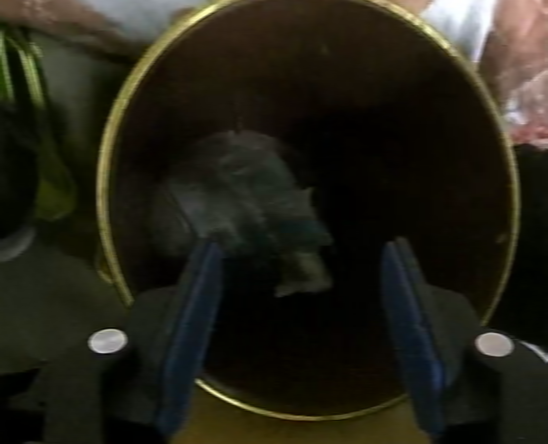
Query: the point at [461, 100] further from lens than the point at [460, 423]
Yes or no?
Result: yes
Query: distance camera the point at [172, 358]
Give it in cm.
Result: 8.3 centimeters
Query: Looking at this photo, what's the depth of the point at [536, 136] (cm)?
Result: 41.4 centimeters
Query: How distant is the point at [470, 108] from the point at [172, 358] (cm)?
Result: 26.8 centimeters
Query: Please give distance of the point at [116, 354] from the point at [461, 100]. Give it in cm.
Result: 27.7 centimeters
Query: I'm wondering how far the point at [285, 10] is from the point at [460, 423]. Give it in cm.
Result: 24.9 centimeters
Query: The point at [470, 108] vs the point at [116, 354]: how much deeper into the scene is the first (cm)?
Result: 20.9 centimeters
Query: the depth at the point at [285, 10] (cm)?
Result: 26.2 centimeters
